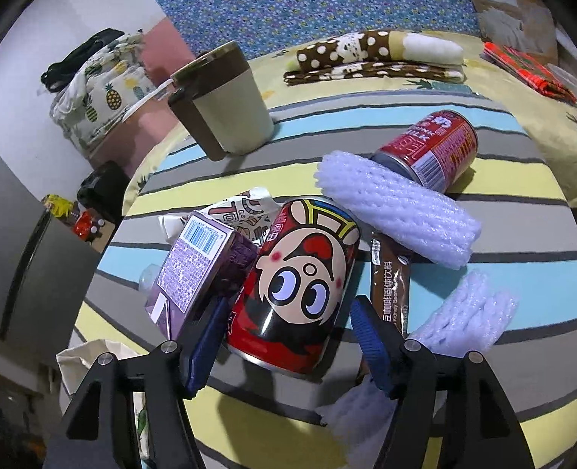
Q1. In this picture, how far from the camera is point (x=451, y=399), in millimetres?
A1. 49 millimetres

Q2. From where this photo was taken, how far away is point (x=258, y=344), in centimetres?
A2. 8.8 centimetres

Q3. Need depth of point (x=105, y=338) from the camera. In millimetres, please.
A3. 185 millimetres

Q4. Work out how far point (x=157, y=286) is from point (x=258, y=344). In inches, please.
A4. 2.8 inches

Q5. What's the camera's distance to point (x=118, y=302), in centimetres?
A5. 20.9 centimetres

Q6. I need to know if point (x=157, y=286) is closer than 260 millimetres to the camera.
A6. Yes

